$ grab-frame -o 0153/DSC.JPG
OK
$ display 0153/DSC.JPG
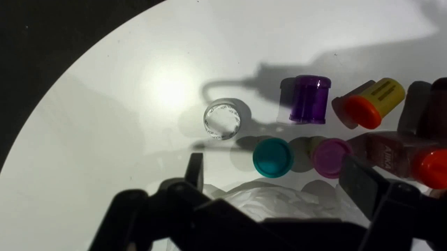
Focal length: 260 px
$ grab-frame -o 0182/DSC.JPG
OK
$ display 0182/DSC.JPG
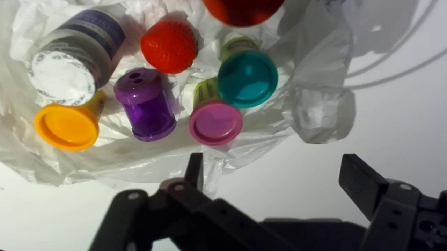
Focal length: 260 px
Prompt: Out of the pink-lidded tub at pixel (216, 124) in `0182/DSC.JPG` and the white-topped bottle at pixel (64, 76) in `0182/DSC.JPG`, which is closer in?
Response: Pretty sure it's the white-topped bottle.

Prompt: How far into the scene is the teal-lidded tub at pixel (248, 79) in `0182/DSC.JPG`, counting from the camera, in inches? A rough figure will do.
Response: Estimated at 8 in.

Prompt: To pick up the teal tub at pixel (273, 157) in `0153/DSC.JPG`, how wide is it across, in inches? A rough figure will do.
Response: That'd be about 2 in.

